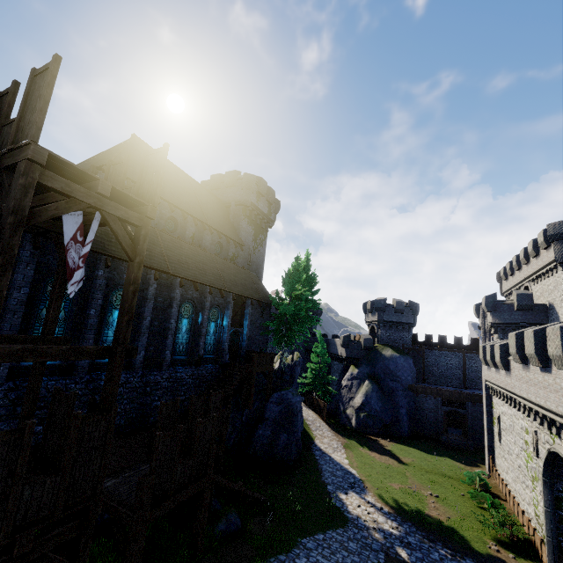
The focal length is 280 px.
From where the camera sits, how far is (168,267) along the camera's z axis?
17875 mm

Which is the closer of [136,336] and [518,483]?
[136,336]

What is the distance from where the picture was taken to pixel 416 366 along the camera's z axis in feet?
140

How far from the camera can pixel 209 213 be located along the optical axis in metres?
27.4

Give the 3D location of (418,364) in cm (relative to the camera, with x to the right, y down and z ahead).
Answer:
(2074, 1261, 4269)

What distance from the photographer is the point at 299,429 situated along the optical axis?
25031mm

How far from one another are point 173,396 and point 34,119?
15949mm

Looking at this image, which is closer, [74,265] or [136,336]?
[74,265]

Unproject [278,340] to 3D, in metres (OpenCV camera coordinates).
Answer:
(-0.31, 5.90, 27.97)

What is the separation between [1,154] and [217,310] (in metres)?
17.2

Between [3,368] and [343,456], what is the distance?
2660 centimetres

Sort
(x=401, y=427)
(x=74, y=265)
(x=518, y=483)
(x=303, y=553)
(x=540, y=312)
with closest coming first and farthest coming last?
(x=74, y=265), (x=303, y=553), (x=518, y=483), (x=540, y=312), (x=401, y=427)

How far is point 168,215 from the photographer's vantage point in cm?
2195

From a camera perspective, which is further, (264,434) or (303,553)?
(264,434)

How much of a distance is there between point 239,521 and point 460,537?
13372 millimetres

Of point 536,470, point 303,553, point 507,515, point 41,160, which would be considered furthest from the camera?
point 507,515

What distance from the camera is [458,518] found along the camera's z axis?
730 inches

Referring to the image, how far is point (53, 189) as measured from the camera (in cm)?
649

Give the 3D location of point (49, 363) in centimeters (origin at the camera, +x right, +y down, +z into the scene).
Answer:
(-1007, 357, 1223)

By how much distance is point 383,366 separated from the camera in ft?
127

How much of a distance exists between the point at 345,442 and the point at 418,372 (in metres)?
19.2

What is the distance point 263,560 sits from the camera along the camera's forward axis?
475 inches

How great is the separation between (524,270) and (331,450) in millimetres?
31870
